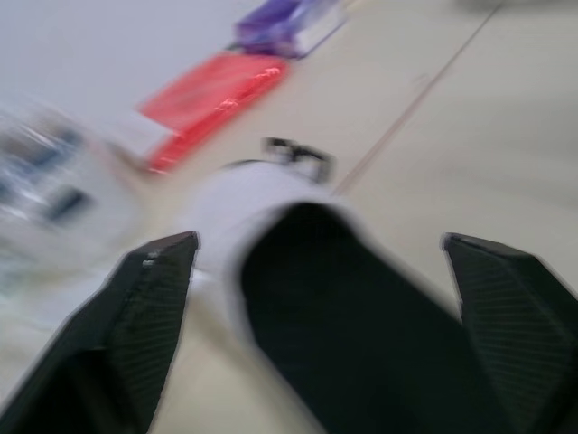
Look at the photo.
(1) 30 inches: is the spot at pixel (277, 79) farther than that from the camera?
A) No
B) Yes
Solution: A
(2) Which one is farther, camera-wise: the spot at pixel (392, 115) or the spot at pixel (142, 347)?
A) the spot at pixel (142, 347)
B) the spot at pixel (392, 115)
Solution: B
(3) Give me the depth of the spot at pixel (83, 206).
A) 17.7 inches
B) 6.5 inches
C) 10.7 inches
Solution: C
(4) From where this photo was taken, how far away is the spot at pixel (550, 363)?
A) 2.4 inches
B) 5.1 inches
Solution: A
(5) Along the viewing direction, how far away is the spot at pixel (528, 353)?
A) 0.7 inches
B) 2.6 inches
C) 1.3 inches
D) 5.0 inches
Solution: B
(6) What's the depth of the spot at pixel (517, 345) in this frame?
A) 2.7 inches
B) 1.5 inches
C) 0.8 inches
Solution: A
